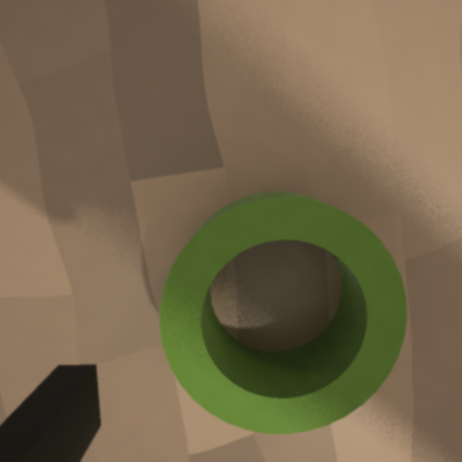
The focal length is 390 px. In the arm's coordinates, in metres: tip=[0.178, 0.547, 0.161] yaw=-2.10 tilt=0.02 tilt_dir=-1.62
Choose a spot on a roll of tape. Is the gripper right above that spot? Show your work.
Roll of tape: at (304, 371)
Where the gripper would land: (266, 278)
Gap right in the image ≈ 0.018 m
Gap up in the image ≈ -0.043 m
Image right, in the arm's axes = (cos(yaw), sin(yaw)) = (cos(-2.10), sin(-2.10)) = (-0.505, -0.863)
Image up, in the arm's axes = (-sin(yaw), cos(yaw)) = (0.863, -0.505)
Move = gap right * image right + gap up * image up = 0.018 * (-0.505, -0.863) + (-0.043) * (0.863, -0.505) = (-0.046, 0.006) m
New position = tip + move = (0.178, 0.547) + (-0.046, 0.006) = (0.132, 0.553) m
Distance to move = sqrt((-0.046)^2 + 0.006^2) = 0.046 m
Lined up (within 0.02 m)? 0.046 >= 0.02, so no
